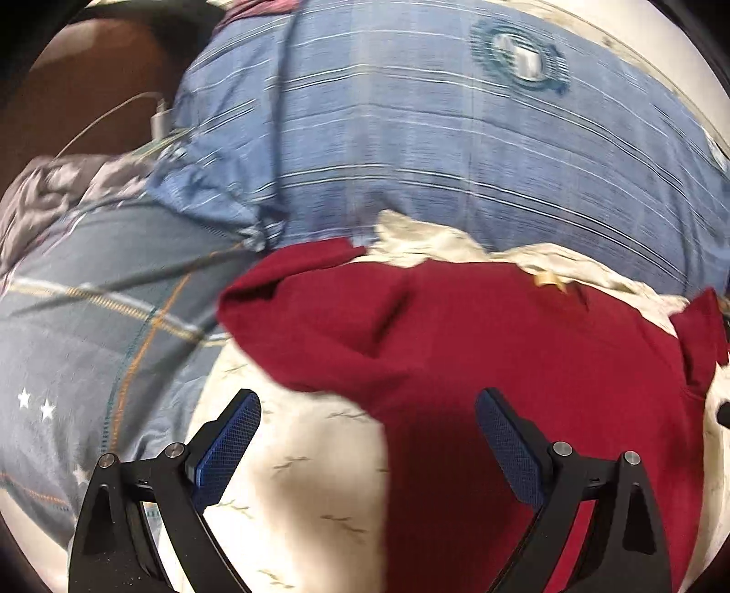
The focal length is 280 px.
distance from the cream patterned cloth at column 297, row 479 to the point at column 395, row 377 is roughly 3.8 inches
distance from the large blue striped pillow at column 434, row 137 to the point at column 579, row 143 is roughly 9.9 inches
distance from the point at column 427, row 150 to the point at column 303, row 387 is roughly 13.3 inches
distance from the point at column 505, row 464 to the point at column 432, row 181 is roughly 14.4 inches
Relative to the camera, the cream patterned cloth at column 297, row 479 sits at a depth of 6.0 inches.
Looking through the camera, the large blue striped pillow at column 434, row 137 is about 13.0 inches away.
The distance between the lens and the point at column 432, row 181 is 13.9 inches.
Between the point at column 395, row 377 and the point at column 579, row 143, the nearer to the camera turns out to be the point at column 395, row 377.
